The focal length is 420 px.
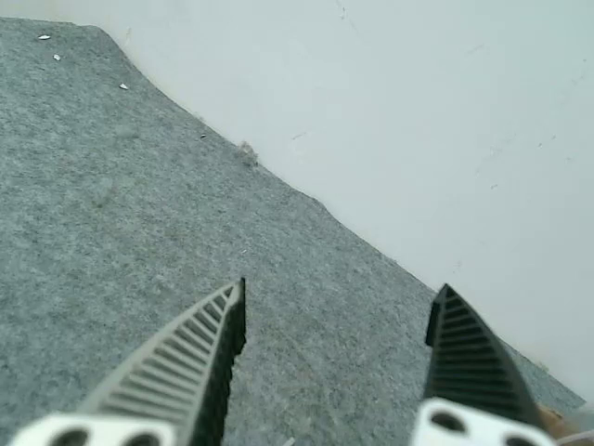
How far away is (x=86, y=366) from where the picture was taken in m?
0.218

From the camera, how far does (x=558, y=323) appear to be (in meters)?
0.457

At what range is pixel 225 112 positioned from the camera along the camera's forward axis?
0.494 m

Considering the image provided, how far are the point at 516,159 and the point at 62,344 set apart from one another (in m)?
0.401

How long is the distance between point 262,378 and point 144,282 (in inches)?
3.90

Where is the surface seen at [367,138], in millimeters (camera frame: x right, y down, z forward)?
(77, -95, 449)

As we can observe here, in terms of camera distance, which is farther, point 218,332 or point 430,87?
point 430,87

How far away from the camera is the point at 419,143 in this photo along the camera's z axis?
1.417 feet

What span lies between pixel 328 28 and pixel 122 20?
0.248m

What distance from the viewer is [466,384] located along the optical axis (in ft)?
0.276

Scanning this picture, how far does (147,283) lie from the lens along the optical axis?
273 mm

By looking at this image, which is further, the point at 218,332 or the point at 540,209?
the point at 540,209

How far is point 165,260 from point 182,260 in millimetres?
13

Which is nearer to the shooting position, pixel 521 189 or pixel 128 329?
pixel 128 329

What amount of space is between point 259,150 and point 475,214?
25.1cm

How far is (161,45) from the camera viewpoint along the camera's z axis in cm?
48.8

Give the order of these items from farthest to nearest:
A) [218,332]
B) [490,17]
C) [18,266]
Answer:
[490,17]
[18,266]
[218,332]

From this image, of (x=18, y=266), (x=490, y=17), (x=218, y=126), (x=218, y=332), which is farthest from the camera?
(x=218, y=126)

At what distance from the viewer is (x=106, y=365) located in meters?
0.223

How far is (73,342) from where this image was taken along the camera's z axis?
0.222m

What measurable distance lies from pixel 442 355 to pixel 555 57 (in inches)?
14.46

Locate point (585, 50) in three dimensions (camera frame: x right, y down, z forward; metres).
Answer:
(0.240, -0.147, 0.346)

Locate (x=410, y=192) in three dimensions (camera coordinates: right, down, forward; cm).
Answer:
(12.6, -3.8, 45.7)
